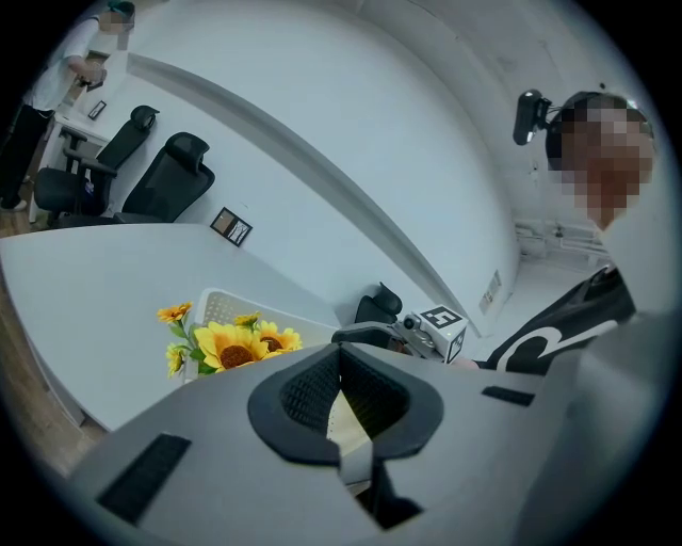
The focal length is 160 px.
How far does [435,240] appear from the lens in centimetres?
113.7

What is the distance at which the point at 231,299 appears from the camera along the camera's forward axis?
23.2 cm

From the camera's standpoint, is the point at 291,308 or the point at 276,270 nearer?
the point at 291,308

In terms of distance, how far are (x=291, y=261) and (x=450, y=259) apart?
4.229 ft

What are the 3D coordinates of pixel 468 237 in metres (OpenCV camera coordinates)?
(1.201, -0.307, 1.257)

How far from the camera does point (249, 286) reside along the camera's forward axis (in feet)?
2.021

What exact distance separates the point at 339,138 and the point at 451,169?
962 millimetres

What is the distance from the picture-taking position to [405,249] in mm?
1199

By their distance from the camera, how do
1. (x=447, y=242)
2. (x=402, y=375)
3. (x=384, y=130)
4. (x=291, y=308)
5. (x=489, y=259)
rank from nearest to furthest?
(x=402, y=375) < (x=291, y=308) < (x=384, y=130) < (x=447, y=242) < (x=489, y=259)

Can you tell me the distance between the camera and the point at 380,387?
0.224ft

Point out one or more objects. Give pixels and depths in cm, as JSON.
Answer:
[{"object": "sunflowers", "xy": [241, 343], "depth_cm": 15.4}]

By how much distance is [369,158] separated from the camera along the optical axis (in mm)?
856

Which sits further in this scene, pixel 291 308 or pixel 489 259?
pixel 489 259

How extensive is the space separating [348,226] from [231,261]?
28.60 inches

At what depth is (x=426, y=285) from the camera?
53.49 inches

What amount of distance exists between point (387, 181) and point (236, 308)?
104.0cm

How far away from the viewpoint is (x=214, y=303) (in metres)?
0.206

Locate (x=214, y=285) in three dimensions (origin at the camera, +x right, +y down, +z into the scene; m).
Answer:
(-0.406, 0.050, 0.444)
